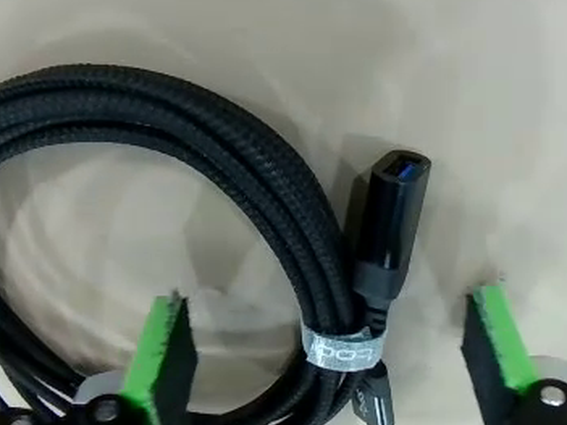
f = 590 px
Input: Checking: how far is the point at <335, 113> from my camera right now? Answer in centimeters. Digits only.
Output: 12.5
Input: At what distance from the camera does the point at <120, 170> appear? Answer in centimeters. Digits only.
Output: 14.3
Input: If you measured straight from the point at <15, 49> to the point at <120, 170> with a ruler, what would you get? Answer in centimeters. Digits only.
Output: 4.0
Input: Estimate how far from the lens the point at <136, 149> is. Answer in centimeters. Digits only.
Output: 13.8
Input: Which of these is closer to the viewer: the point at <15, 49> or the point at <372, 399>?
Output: point at <15, 49>
